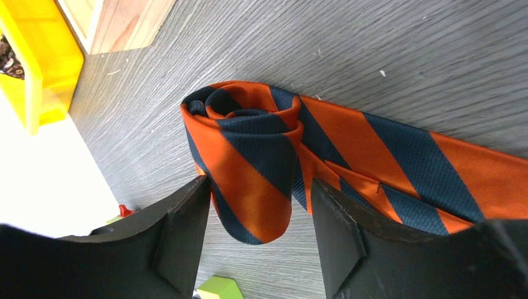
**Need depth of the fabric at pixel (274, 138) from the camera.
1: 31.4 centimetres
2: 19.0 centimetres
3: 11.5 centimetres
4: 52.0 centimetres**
3

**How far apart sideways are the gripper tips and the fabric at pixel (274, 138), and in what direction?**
0.7 centimetres to the right

